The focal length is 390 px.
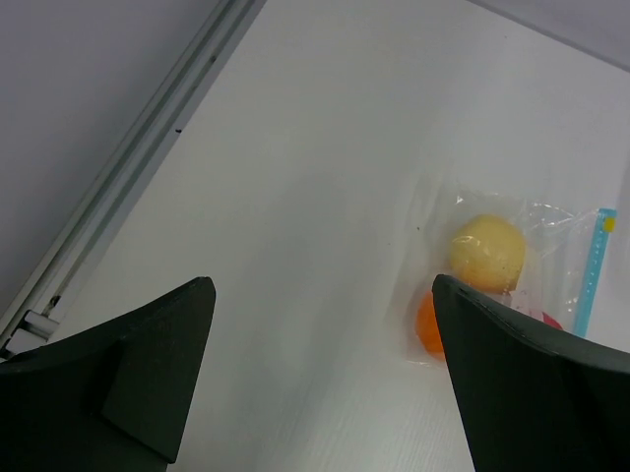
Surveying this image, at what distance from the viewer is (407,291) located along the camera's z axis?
41.7cm

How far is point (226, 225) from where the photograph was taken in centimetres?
41.5

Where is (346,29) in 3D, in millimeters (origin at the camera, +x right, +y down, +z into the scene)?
(36, -280, 515)

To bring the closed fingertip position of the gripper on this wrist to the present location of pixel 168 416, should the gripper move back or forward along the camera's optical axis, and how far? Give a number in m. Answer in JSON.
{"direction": "back", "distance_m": 0.043}

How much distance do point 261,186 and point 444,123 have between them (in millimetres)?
247

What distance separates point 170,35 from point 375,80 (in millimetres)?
260

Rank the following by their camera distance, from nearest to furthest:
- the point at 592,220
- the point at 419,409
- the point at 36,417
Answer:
the point at 36,417, the point at 419,409, the point at 592,220

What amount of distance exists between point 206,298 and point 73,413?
2.85 inches

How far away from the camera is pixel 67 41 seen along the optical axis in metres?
0.335

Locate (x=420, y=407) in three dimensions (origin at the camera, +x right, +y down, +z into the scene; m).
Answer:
(0.101, 0.171, 0.383)

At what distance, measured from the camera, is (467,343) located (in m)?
0.116

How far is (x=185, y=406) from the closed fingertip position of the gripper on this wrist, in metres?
0.062

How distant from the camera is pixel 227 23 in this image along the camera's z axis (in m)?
0.516

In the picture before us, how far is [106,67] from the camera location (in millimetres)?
391

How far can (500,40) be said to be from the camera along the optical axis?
542 mm

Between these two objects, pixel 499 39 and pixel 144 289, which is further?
pixel 499 39

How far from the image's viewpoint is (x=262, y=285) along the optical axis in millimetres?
400

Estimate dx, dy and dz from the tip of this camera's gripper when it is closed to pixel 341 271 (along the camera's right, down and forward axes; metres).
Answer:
(0.022, 0.019, 0.265)

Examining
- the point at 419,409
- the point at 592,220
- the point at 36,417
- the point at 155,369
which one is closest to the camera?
the point at 36,417

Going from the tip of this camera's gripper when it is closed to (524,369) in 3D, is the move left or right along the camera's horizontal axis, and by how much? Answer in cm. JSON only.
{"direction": "right", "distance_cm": 4.3}

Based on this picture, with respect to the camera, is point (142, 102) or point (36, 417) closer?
point (36, 417)

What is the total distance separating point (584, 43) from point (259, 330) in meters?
0.611

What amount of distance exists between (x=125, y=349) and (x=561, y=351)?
9.2 centimetres

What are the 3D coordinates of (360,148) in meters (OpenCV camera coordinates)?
(0.049, -0.105, 0.462)

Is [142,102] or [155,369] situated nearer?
[155,369]

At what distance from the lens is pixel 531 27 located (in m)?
0.560

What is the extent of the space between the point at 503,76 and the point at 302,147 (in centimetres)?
30.4
